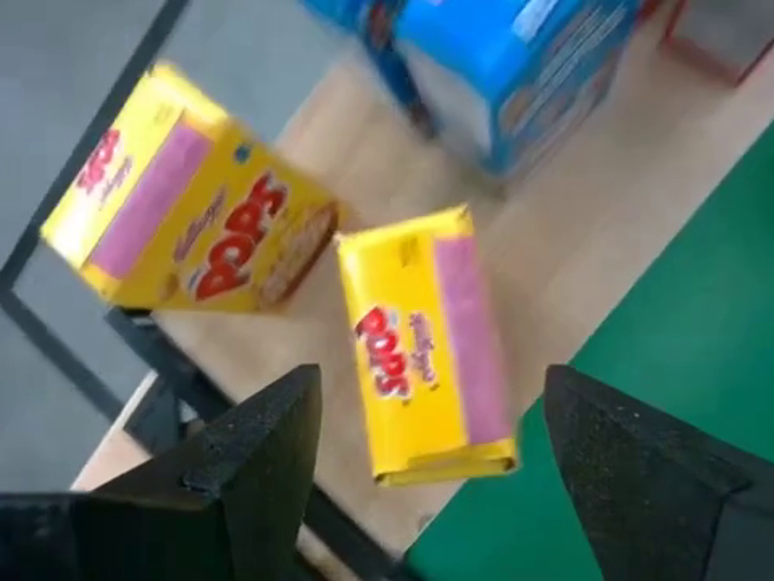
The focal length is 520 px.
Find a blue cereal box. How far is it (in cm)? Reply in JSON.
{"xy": [513, 58], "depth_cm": 14.1}
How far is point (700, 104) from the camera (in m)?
0.24
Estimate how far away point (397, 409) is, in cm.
13.9
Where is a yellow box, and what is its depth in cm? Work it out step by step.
Pixel: (191, 225)
Opposite edges: (121, 305), (255, 138)
Size in the image = √((255 - 121)² + (305 - 138)²) = 214 px
Actual size ≈ 7.2 cm
Depth = focal length × actual size / size in the image = 520 × 7.2 / 214 = 17.5 cm
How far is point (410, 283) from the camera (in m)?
0.14
